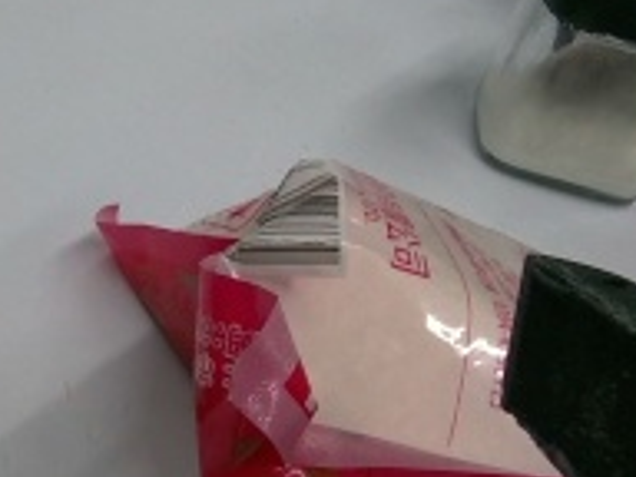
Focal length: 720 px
Distance to pixel (442, 77) exceeds distance to pixel (584, 372) by how much?
A) 98 millimeters B) 504 millimeters C) 292 millimeters D) 169 millimeters
Answer: C) 292 millimeters
What depth does the camera see pixel (74, 61) at?
A) 146 millimeters B) 307 millimeters
Answer: B) 307 millimeters
I'm wondering how far pixel (584, 372) is from pixel (144, 114).
A) 125 millimeters B) 232 millimeters C) 431 millimeters
Answer: B) 232 millimeters
Pixel (442, 77) from pixel (57, 405), distance?
A) 515 millimeters B) 272 millimeters
Answer: B) 272 millimeters
I need the actual distance from pixel (240, 342) to pixel (551, 422), not the on-screen one.
A) 40 millimeters B) 28 millimeters C) 57 millimeters
Answer: C) 57 millimeters
Can you tell me which is farther away, pixel (57, 405) or pixel (144, 114)?
A) pixel (144, 114) B) pixel (57, 405)
Answer: A) pixel (144, 114)
